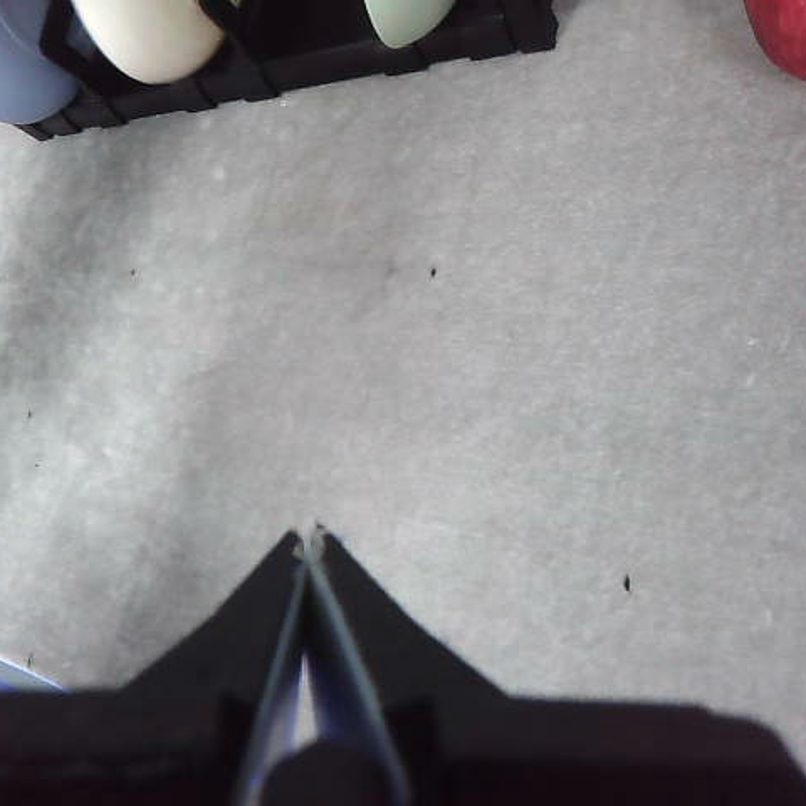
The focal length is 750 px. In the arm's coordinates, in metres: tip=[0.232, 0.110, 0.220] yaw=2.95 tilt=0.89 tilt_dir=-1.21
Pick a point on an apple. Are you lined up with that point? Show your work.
Apple: at (800, 34)
Spot straight below the gripper: (615, 642)
Error right in the picture ≈ 0.097 m
Error up in the picture ≈ 0.196 m
Picture right, in the arm's axes = (cos(yaw), sin(yaw)) = (cos(2.95), sin(2.95)) = (-0.982, 0.190)
Picture up, in the arm's axes = (-sin(yaw), cos(yaw)) = (-0.190, -0.982)
Move = error right * picture right + error up * picture up = 0.097 * (-0.982, 0.190) + 0.196 * (-0.190, -0.982) = (-0.132, -0.174) m
Target = tip + move = (0.232, 0.110) + (-0.132, -0.174) = (0.100, -0.064) m
Distance to move = sqrt((-0.132)^2 + (-0.174)^2) = 0.218 m
Lined up (within 0.02 m)? 0.218 >= 0.02, so no
